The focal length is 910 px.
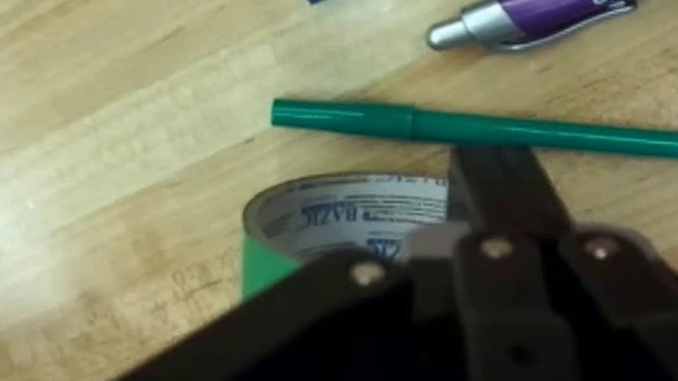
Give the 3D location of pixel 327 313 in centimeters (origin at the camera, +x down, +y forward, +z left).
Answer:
(1.5, 11.1, 0.1)

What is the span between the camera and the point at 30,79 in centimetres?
26.4

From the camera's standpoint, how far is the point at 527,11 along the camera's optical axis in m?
0.234

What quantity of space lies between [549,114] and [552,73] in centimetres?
1.2

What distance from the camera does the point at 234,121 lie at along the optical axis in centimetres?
26.3

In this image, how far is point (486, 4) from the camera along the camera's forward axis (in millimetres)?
236

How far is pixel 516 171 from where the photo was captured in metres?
0.155

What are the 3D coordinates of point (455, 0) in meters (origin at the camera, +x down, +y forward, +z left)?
(-0.053, 0.247, -0.032)

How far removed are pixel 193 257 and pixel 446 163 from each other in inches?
3.18

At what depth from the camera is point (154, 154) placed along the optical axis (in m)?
0.268

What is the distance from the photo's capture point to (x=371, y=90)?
25.6 centimetres

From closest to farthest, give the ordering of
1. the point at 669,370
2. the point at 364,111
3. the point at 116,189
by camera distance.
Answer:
1. the point at 669,370
2. the point at 364,111
3. the point at 116,189

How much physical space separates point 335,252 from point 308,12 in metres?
0.141

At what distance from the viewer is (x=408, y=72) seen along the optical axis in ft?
0.833

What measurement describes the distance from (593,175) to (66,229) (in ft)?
0.513

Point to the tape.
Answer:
[314, 214]

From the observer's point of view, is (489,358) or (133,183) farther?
(133,183)

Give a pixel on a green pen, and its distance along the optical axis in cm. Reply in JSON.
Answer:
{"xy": [557, 136], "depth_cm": 24.9}

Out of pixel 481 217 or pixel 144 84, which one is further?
pixel 144 84
